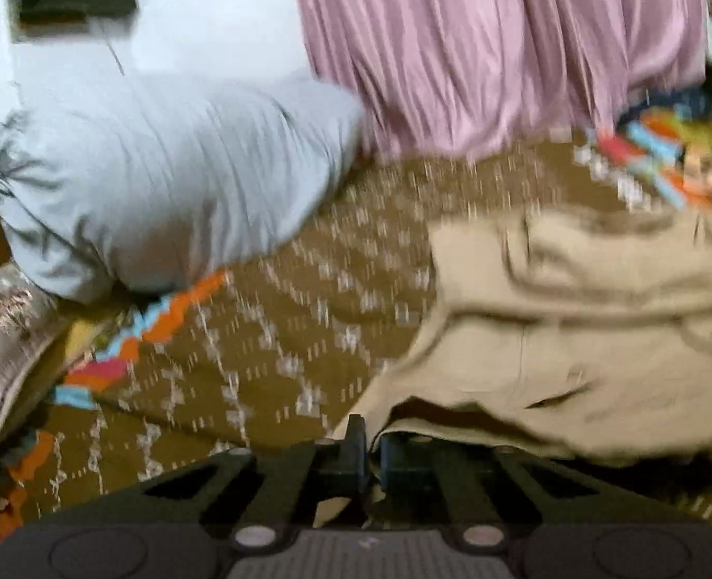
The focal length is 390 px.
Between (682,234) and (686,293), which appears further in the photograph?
(682,234)

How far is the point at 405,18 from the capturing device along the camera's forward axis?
109.6cm

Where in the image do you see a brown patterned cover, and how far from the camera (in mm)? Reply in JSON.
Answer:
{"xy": [272, 344], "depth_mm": 451}

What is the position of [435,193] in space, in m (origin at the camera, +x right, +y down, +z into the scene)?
(0.165, -0.205, 0.795)

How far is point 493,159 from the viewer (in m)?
0.92

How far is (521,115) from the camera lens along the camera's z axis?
1.13 meters

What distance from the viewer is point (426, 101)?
121.3cm

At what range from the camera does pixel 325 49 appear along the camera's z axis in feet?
4.14

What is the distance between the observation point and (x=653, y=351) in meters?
0.25

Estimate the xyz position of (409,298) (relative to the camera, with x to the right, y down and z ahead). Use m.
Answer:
(0.063, 0.010, 0.462)

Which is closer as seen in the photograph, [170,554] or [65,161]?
[170,554]

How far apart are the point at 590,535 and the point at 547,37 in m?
1.52

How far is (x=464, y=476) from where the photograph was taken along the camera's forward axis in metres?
0.08

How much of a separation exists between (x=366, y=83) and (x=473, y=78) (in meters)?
0.41

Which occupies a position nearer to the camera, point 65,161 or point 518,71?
point 65,161

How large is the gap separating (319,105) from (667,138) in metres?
1.01

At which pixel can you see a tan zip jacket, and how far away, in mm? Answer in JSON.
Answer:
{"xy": [600, 344], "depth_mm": 285}

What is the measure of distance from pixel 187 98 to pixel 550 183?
771 mm

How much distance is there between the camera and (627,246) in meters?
0.34
